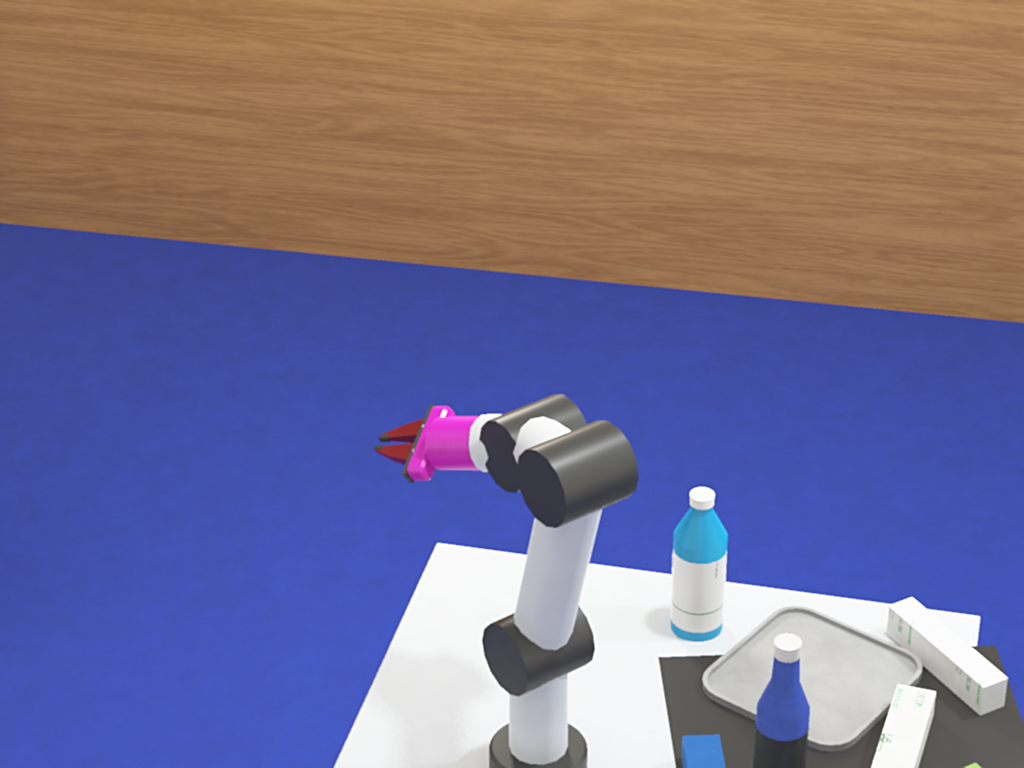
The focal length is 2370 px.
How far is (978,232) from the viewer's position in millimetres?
5135

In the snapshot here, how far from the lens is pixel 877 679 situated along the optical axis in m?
2.93

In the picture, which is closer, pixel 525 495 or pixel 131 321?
pixel 525 495

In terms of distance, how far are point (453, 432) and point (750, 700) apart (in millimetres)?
504

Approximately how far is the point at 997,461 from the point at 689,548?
1969mm

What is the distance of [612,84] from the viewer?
5.14 metres

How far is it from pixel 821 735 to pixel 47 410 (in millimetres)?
2513

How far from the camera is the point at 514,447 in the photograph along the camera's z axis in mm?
2681

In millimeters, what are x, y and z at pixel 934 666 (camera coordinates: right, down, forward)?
(522, 349, 2935)

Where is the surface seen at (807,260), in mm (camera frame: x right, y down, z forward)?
(654, -273, 5257)

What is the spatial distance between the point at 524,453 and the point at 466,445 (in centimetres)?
26.9

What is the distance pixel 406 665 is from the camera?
9.733ft

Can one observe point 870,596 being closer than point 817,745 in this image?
No

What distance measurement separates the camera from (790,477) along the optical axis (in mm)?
4707

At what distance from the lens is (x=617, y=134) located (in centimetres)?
519.5

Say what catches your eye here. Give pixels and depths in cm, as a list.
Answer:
- bottle (698,571): 294.6 cm

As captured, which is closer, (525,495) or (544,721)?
(525,495)

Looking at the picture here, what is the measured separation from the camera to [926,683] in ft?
9.61
